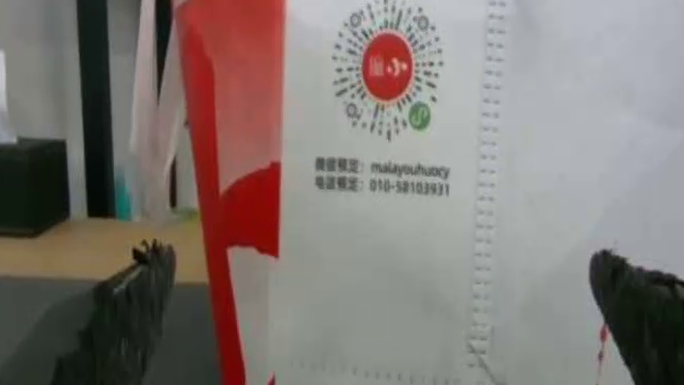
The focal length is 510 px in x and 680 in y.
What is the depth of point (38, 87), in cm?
88.8
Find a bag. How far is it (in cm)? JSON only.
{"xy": [453, 94], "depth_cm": 20.5}
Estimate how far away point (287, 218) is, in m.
0.22
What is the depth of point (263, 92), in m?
0.22
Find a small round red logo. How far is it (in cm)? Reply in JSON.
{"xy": [388, 60], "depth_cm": 20.7}
